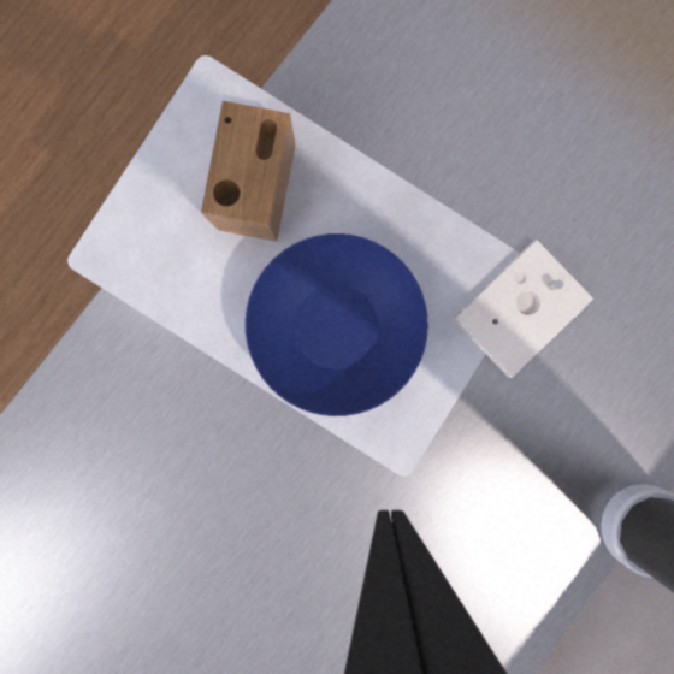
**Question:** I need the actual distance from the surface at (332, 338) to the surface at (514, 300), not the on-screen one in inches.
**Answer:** 7.7 inches.

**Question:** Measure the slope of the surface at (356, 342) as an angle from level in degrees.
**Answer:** 0 deg.

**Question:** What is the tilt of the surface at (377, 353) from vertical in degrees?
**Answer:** 57 deg.

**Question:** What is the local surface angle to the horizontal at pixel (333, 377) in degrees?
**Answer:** 35 deg.

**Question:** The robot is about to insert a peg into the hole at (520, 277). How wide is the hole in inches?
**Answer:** 0.5 inches.

